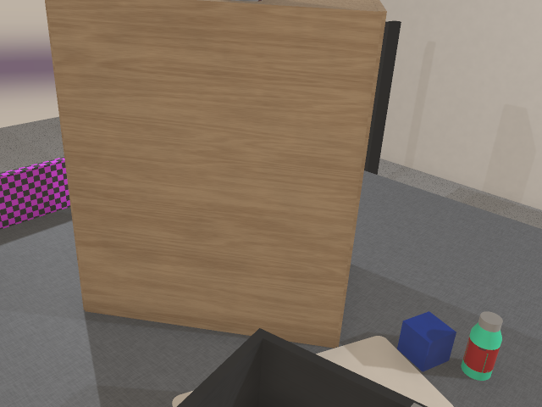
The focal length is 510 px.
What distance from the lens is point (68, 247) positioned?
1.030 metres

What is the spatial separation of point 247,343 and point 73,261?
0.505 metres

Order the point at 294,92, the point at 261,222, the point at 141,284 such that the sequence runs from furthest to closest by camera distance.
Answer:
the point at 141,284, the point at 261,222, the point at 294,92

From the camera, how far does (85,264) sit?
80.8cm

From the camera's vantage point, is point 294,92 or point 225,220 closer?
point 294,92

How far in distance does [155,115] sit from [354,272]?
1.695 ft

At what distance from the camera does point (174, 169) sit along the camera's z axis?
71.6 cm

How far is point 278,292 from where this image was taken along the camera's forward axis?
77.8 cm

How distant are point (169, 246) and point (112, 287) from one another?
0.133 meters

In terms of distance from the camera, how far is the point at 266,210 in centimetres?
72.3

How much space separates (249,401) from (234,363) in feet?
0.303

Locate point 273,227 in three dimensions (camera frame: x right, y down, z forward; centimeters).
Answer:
(0.4, 3.4, 73.2)

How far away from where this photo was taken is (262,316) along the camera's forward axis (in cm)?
80.2

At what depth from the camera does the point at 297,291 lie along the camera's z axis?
77.2cm

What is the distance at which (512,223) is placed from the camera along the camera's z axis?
124.2 cm

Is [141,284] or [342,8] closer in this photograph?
[342,8]

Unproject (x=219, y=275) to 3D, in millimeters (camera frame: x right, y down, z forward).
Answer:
(-78, 109, 780)

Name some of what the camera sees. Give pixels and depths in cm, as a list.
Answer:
- bottle [483, 347]: 74.0 cm
- block [426, 341]: 75.4 cm
